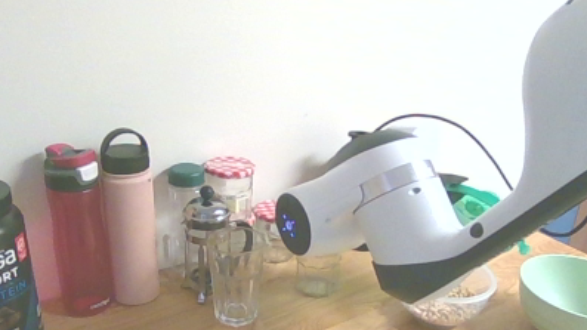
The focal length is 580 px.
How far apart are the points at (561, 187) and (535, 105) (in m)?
0.068
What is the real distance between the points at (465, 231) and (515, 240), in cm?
4.6
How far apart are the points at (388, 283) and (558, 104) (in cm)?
23.6
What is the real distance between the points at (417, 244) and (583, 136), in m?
0.181
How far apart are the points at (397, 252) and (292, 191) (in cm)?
13.0
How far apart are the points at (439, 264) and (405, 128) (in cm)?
22.8
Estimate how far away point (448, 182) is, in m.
0.827
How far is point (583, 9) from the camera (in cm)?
41.0
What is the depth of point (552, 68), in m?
0.427
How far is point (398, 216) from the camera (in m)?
0.564
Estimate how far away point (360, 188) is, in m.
0.579
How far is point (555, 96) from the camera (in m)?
0.431
